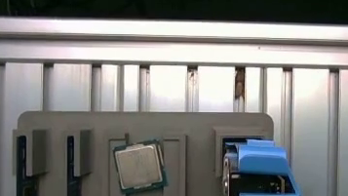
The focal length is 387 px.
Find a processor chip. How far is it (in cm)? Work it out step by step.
Location: (137, 167)
Opposite edges: (135, 144), (142, 189)
Size in pixels = √((142 - 135)² + (189 - 144)²) = 46 px
Actual size ≈ 3.6 cm
Distance from the camera = focal length × actual size / size in pixels = 387 × 3.6 / 46 = 30.3 cm
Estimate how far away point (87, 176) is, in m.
0.310
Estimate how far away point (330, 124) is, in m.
0.328
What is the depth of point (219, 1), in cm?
114.6
